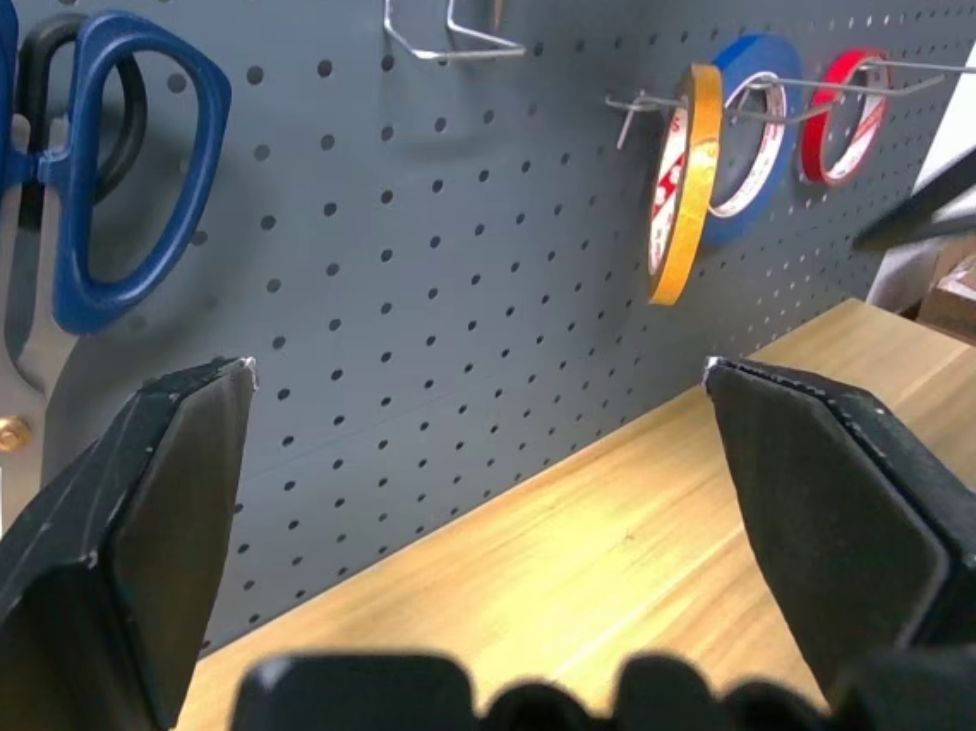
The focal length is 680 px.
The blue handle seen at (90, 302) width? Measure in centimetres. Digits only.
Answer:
3.8
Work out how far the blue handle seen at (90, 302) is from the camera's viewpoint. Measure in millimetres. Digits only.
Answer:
165
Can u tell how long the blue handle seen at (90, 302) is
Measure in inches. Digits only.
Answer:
3.0
